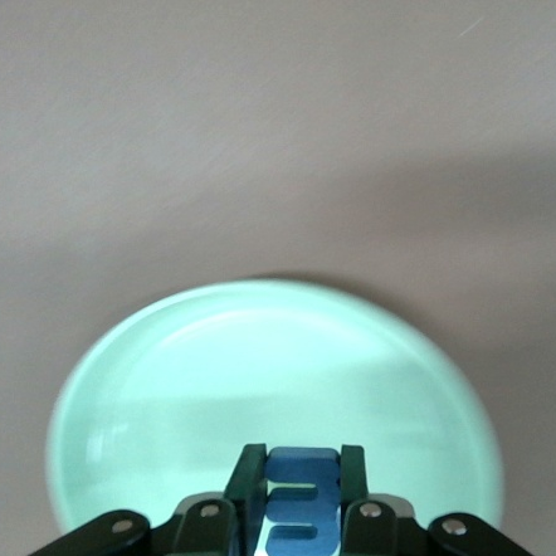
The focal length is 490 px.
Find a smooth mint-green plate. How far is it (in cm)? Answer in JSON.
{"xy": [220, 367], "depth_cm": 22.8}
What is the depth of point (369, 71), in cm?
19.4
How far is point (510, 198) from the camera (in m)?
0.203
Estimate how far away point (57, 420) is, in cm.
21.5
